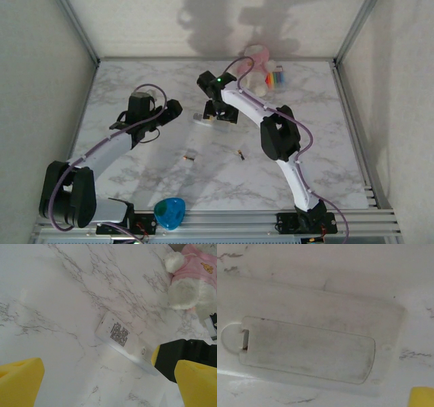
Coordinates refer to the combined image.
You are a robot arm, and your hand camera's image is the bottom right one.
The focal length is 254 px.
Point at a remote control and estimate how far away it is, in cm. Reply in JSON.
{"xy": [295, 338], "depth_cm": 11.5}
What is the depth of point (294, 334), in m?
0.115
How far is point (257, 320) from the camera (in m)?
0.114
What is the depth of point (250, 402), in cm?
15.2
